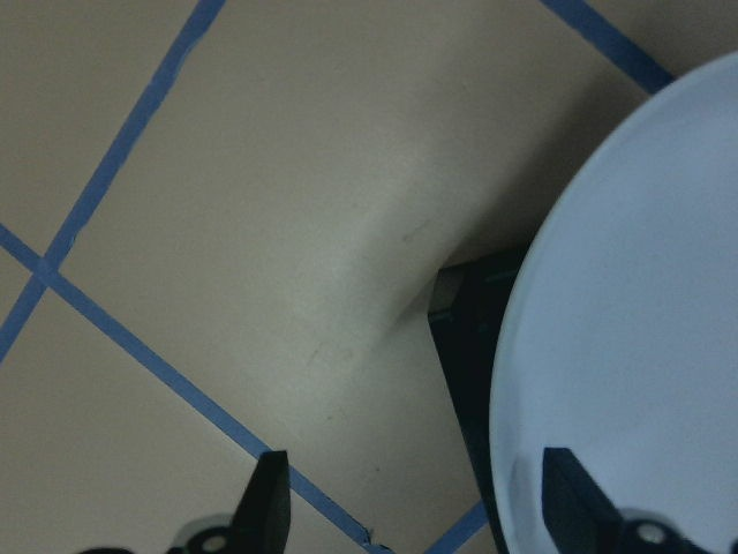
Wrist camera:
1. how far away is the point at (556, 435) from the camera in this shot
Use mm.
189mm, roughly.
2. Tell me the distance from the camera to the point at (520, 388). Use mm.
Around 178mm.
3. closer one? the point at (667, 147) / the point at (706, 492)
It's the point at (667, 147).
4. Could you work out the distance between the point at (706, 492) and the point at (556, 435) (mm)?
They're about 68mm apart.
